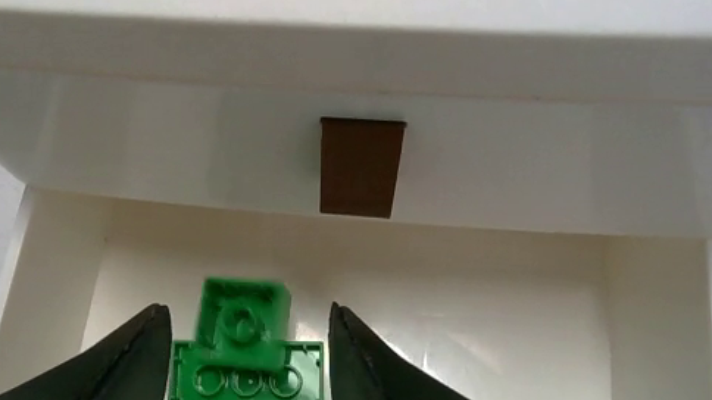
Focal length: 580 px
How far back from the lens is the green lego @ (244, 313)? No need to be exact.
241 millimeters

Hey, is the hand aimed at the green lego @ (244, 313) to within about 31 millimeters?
no

